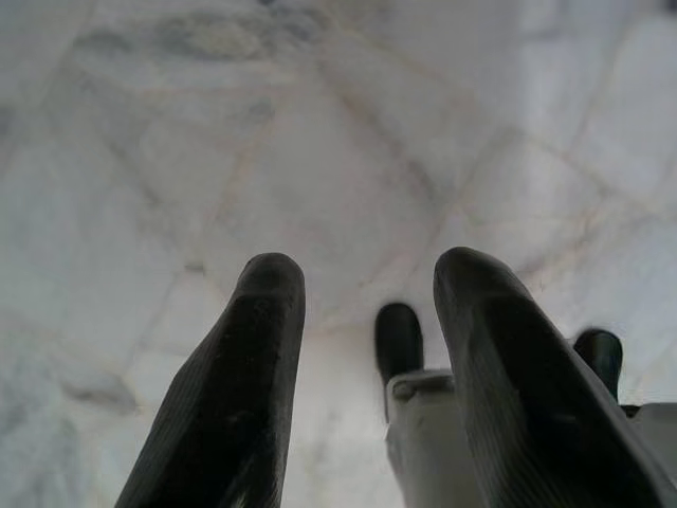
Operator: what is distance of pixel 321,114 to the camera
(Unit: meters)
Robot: roughly 0.645 m
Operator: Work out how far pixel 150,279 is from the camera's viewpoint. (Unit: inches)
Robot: roughly 25.7 in
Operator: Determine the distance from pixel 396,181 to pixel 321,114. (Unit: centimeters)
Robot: roughly 15.2 cm
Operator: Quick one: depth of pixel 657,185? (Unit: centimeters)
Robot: roughly 64.2 cm
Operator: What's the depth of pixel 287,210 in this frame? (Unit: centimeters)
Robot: roughly 64.7 cm
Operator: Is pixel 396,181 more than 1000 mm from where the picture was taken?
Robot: no
